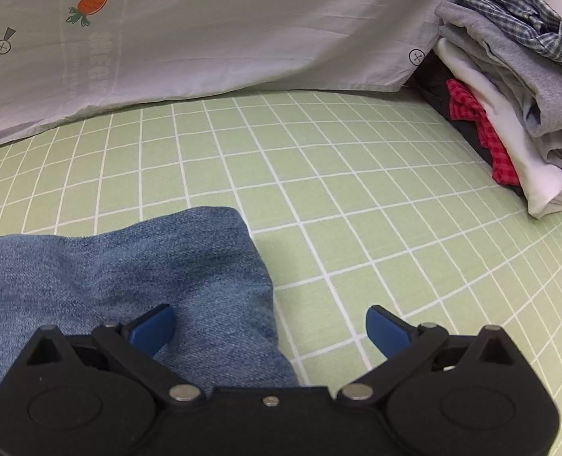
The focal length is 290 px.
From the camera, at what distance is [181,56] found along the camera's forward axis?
29.8cm

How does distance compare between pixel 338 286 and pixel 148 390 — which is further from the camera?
pixel 338 286

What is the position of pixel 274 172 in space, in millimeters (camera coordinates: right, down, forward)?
(-6, -47, 250)

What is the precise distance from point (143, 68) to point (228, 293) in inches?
12.05

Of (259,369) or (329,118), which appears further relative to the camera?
(329,118)

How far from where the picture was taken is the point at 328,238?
0.211m

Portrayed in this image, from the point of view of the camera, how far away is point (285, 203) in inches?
8.98

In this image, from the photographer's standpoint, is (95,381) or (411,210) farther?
(411,210)

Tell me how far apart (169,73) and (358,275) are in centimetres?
31.0

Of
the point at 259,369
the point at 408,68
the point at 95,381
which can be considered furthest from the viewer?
the point at 408,68

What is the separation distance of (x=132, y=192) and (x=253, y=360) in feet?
0.546

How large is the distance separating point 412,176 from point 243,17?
0.863 feet

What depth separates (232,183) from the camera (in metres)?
0.236

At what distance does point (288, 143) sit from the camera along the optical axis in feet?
0.926

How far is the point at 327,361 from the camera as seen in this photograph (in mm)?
153

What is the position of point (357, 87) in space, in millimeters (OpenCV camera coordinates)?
(111, -203, 381)

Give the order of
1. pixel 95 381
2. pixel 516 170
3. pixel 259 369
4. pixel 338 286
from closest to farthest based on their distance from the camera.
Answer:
1. pixel 95 381
2. pixel 259 369
3. pixel 338 286
4. pixel 516 170

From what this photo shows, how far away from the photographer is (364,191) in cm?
25.1

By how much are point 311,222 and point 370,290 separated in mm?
67

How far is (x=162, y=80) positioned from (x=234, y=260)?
27.6 cm

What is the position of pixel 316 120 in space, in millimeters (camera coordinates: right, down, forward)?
(41, -124, 323)

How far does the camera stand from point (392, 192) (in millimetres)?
257

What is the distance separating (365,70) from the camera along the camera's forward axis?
1.200 feet
